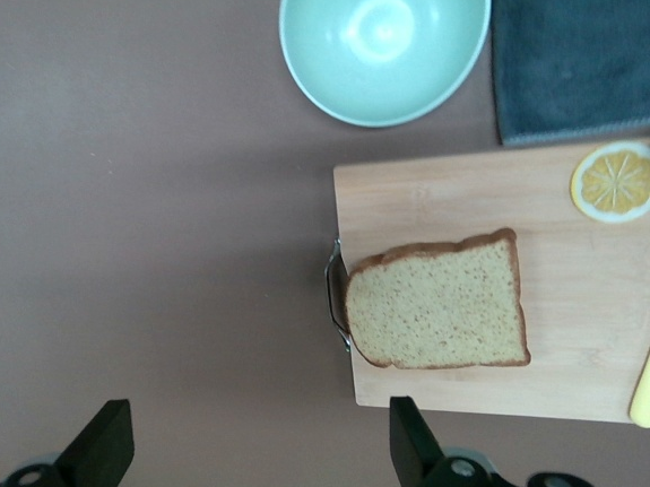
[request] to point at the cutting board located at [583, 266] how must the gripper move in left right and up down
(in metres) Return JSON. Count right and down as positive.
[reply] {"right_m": 0.240, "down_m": -0.023}
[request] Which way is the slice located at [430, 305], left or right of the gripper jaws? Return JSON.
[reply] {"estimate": "right"}
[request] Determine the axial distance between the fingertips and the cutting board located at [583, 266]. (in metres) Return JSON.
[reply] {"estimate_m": 0.174}
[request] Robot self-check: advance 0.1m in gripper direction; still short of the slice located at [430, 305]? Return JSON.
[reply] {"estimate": true}
